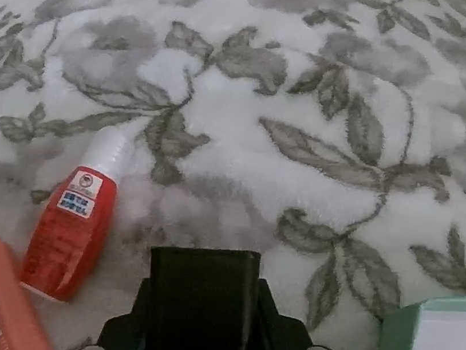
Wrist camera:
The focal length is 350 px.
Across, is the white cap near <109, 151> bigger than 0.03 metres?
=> no
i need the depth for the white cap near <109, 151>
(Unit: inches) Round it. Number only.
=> 6
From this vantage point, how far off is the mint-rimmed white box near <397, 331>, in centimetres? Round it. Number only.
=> 10
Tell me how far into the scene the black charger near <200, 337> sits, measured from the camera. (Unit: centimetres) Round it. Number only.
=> 9
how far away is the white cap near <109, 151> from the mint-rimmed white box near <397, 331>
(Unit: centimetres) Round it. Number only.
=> 13
